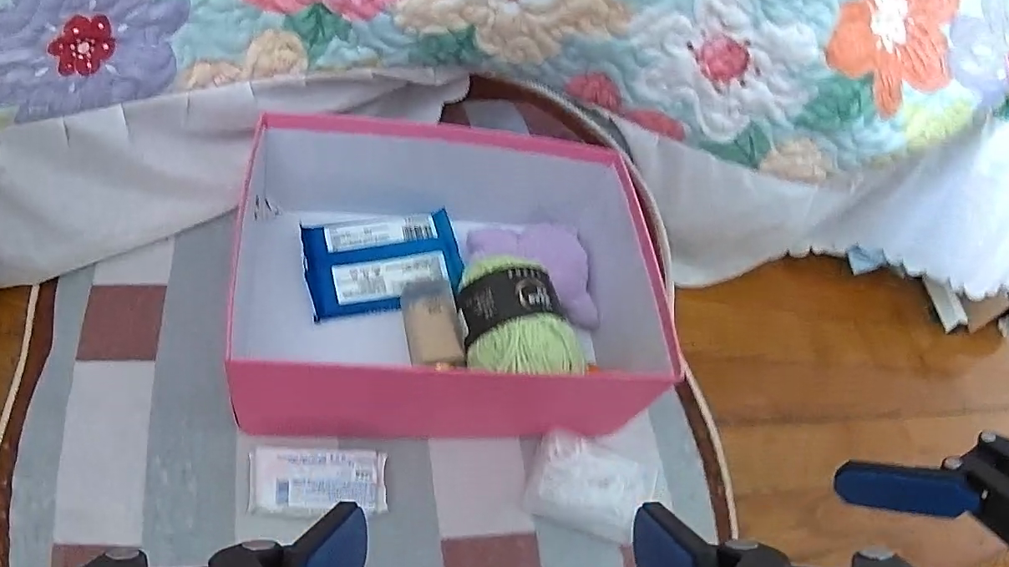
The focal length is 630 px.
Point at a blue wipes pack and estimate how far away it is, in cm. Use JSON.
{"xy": [360, 266], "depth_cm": 46.6}
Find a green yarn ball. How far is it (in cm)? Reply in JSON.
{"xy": [522, 346], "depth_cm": 41.1}
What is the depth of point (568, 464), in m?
0.430
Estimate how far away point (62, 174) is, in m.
0.354
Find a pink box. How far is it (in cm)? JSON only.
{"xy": [332, 379], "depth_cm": 33.6}
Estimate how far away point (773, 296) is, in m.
0.647
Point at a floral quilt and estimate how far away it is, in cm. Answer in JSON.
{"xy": [810, 17], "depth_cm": 33.4}
